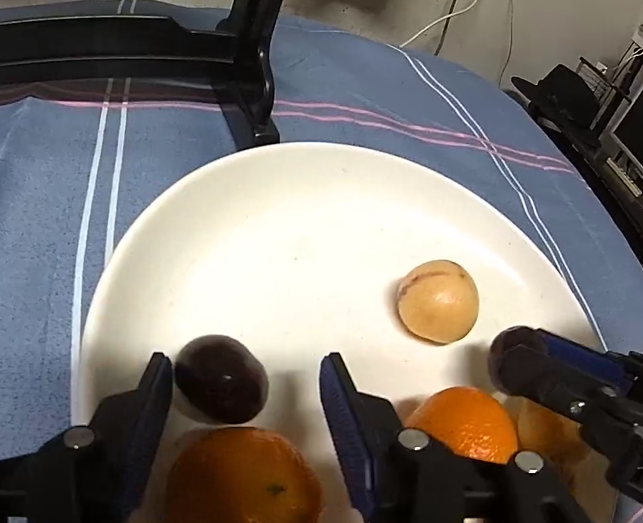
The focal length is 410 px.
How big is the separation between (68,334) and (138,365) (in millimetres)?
39

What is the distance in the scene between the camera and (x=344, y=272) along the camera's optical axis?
0.630ft

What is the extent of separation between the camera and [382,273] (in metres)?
0.201

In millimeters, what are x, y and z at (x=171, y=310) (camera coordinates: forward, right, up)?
(138, -53, -18)

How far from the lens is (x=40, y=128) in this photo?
0.185 m

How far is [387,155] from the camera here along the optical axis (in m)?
0.225

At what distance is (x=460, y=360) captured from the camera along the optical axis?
0.615 ft

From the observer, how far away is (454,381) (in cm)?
17.9

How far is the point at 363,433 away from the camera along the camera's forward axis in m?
0.084

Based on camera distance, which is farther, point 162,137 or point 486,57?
point 486,57

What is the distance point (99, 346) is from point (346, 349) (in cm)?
9.9

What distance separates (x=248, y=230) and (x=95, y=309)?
0.268 ft

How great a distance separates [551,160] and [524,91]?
801 millimetres

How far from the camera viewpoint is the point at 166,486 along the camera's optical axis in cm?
9.0

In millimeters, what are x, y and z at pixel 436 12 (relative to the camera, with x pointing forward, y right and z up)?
(878, 327, 630)

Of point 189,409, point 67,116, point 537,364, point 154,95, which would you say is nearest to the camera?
point 189,409

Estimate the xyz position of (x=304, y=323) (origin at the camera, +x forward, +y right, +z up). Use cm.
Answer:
(16.7, -0.7, -2.6)

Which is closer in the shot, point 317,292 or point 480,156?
point 317,292

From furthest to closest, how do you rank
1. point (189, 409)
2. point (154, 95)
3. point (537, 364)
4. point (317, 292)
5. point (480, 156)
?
point (480, 156) → point (154, 95) → point (317, 292) → point (537, 364) → point (189, 409)

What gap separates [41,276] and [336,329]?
0.418ft

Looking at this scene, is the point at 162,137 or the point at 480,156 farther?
the point at 480,156

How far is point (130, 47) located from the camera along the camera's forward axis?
0.198 meters

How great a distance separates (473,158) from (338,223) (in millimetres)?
174
